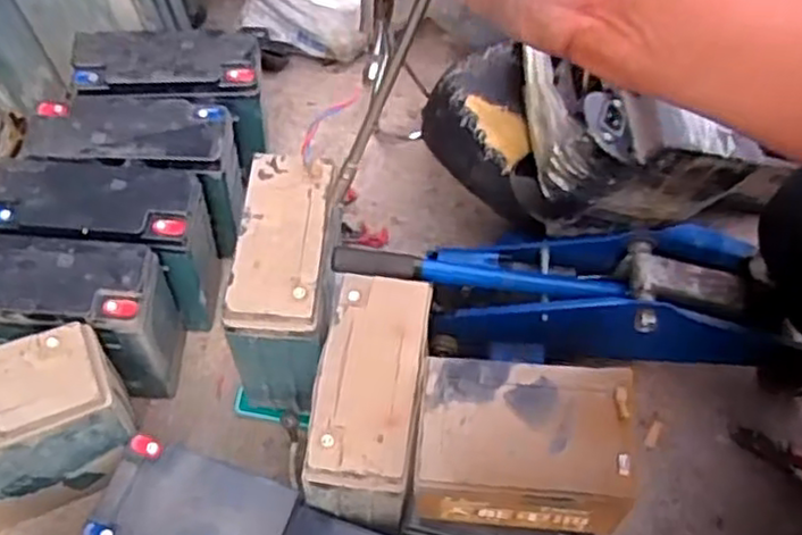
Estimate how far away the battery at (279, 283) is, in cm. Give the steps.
Opposite edges: (300, 158), (254, 406)
Physical span ~ 22.9 cm
Span in the image = sqrt((300 - 254)**2 + (406 - 158)**2) = 252 px
Focal length ~ 770 px
Distance from the camera = focal length * physical span / span in the image = 770 * 22.9 / 252 = 70.0 cm
